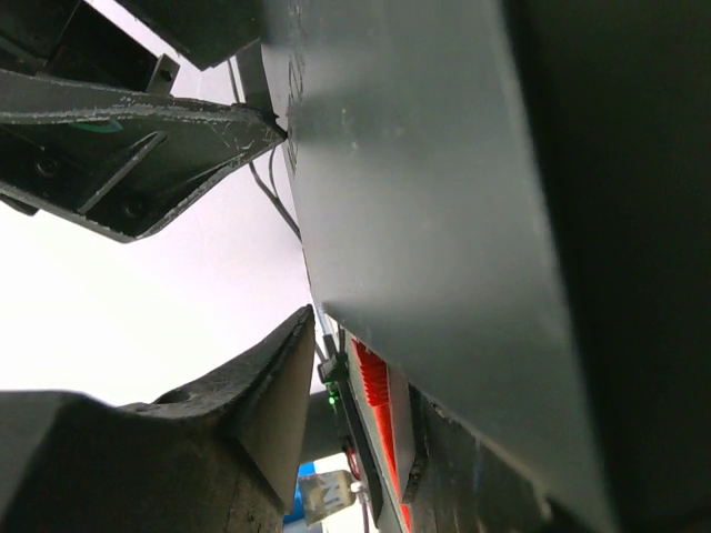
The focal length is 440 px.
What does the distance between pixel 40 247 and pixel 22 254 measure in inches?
0.93

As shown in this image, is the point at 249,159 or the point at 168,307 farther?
the point at 168,307

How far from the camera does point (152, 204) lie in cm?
16.8

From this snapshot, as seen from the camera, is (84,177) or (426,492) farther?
(84,177)

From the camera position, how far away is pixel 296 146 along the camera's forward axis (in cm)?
13.5

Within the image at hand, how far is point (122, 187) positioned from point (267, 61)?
0.072 metres

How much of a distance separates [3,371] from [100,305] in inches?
6.39

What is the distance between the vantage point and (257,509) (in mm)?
74

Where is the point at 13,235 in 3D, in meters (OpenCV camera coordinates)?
(-0.440, -0.035, 0.541)

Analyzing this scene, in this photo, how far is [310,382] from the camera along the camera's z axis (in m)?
0.124

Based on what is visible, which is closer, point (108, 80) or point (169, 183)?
point (169, 183)

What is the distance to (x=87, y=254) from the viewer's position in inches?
22.70

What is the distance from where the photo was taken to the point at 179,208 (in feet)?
0.526

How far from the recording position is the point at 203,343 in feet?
2.255

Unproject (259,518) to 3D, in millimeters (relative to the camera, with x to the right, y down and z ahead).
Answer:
(-19, 46, 78)

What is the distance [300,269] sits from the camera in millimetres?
676

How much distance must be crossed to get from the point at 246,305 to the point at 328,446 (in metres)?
0.331
